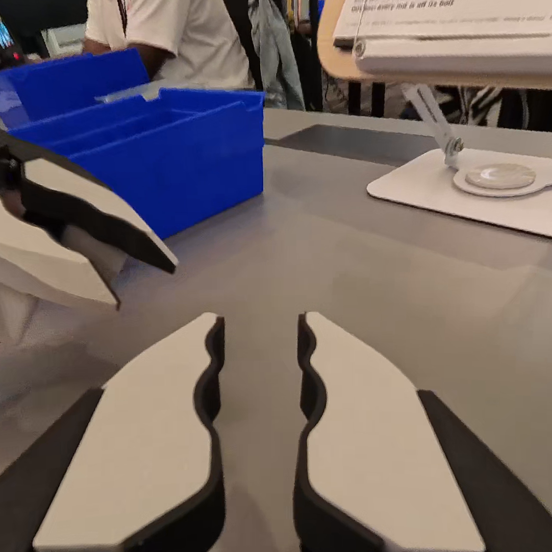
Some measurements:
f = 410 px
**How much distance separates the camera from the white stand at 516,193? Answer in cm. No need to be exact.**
The white stand at 516,193 sits about 41 centimetres away.

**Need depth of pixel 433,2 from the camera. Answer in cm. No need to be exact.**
Approximately 36 centimetres.

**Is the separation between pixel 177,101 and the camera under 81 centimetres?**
yes

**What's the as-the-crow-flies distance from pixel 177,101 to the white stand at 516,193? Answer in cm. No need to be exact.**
Somewhere around 42 centimetres.

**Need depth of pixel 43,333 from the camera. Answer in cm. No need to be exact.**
The camera is 32 centimetres from pixel 43,333.

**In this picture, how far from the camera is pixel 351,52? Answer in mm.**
418 millimetres.

